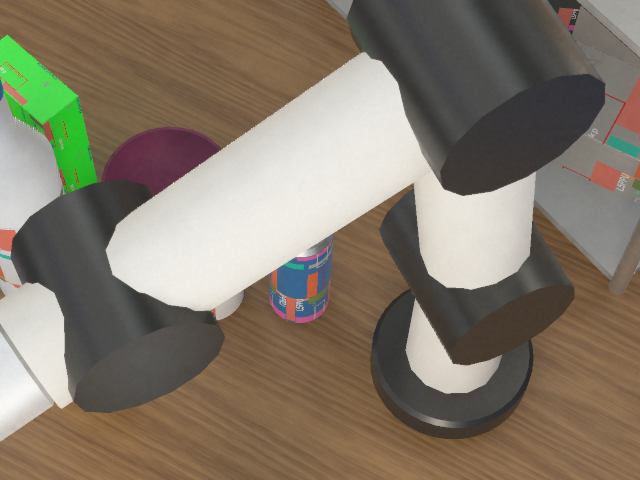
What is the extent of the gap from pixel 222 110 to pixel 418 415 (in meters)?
0.365

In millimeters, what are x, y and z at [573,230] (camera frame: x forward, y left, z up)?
(1312, -230, 9)

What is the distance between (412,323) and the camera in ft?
3.832

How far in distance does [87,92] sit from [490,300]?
53.1 centimetres

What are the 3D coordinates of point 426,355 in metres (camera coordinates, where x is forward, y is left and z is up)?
(1.166, -0.086, -0.093)

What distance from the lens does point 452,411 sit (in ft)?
3.934

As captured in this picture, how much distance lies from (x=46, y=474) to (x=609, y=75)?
23.98 inches

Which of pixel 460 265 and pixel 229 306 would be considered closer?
pixel 460 265

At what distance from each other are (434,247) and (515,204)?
0.089 m

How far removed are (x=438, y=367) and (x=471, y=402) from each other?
0.055 m

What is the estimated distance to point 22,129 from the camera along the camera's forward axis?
1.092m

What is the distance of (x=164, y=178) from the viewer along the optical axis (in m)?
1.333

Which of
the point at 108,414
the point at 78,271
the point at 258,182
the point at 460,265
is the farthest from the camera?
the point at 108,414

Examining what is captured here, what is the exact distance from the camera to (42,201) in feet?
3.702

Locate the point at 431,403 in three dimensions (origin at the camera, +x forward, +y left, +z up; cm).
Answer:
(120.2, -9.3, -13.6)

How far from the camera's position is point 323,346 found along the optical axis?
4.141 feet

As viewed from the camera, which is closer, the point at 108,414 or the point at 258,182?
the point at 258,182

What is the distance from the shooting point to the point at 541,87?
0.757m

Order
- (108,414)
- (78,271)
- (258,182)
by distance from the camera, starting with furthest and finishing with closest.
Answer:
(108,414)
(78,271)
(258,182)

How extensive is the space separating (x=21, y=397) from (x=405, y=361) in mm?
406

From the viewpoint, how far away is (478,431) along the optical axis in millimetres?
1213

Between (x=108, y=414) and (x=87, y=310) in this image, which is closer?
(x=87, y=310)

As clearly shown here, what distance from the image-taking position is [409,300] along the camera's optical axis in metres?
1.246
